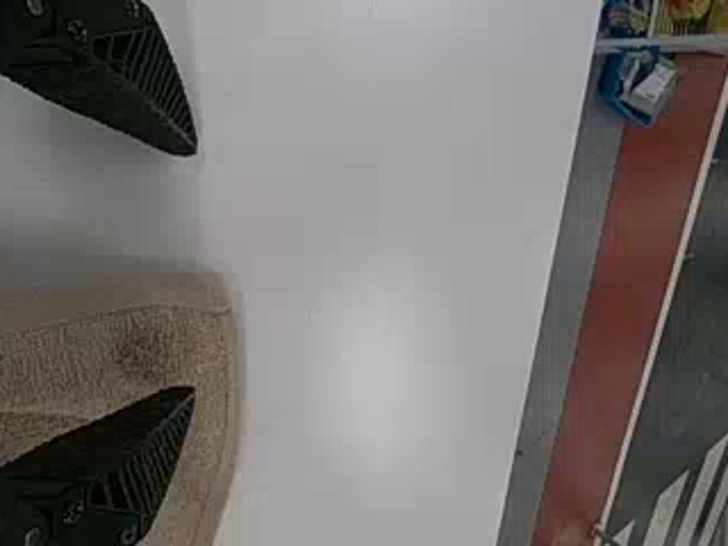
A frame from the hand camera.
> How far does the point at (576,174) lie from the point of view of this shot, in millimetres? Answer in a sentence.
The estimated depth of the point at (576,174) from the camera is 1767 mm.
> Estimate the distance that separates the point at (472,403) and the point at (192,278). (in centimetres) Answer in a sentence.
The 3D distance between the point at (472,403) and the point at (192,278) comes to 23.3 cm.
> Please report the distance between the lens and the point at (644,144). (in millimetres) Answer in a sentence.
The point at (644,144) has a depth from the camera of 2004 mm.
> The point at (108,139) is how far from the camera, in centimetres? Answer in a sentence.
In camera coordinates, the point at (108,139) has a depth of 18.4 cm.
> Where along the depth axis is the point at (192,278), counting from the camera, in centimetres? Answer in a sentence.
The point at (192,278) sits 21.7 cm from the camera.
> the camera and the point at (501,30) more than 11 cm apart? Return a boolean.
True
